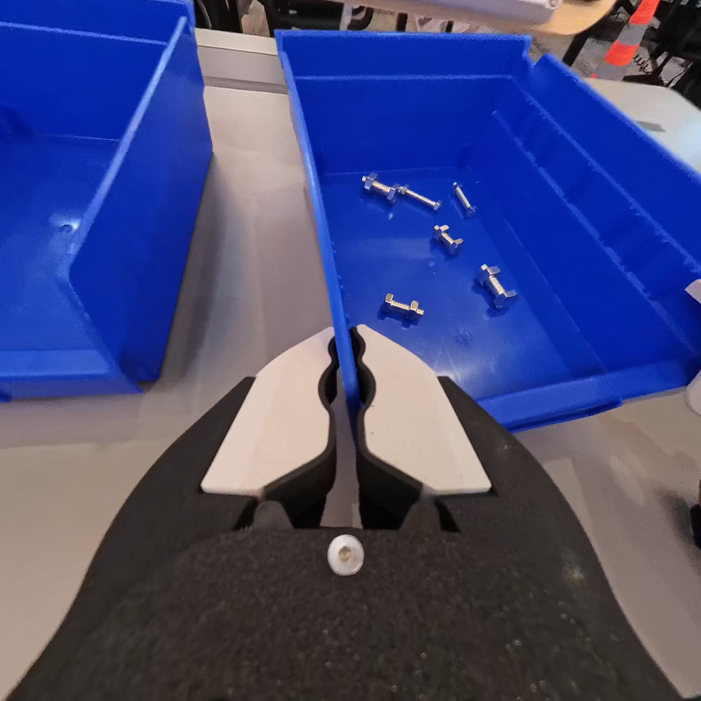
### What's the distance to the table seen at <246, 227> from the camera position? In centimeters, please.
Approximately 26.3 centimeters.

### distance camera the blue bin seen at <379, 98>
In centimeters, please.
Close to 25.3 centimeters.

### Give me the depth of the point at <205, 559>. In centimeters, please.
Looks like 4.8 centimeters.

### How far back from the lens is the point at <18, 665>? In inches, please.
I'd estimate 4.9 inches.

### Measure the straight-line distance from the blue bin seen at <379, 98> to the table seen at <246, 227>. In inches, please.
Looks like 6.3 inches.

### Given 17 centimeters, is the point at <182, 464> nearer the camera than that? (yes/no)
yes

